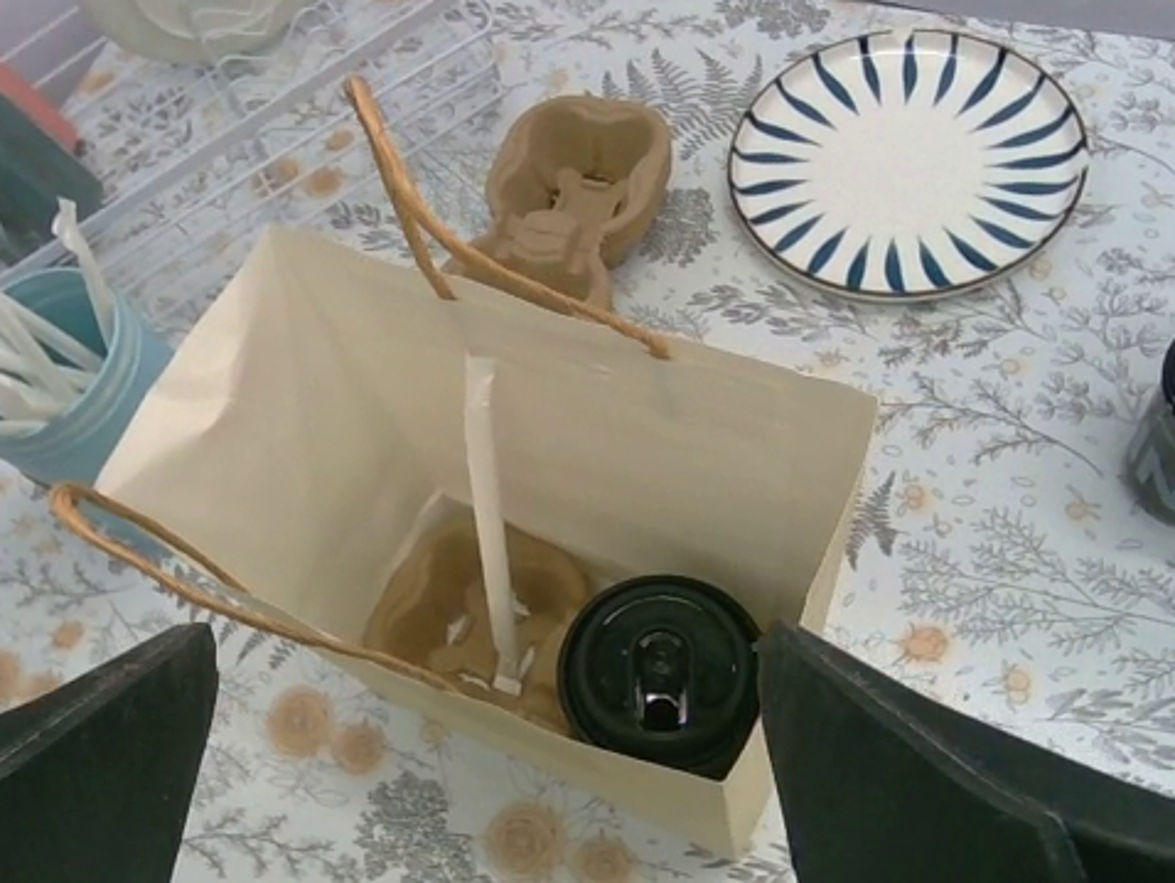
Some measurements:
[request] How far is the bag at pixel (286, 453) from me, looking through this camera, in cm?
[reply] 38.1 centimeters
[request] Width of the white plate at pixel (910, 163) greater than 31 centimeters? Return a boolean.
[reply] false
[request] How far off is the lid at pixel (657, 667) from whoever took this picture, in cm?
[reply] 40.2 centimeters
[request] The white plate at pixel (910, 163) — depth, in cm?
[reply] 58.9 centimeters
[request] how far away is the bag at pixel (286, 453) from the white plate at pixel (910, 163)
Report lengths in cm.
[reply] 44.2 centimeters
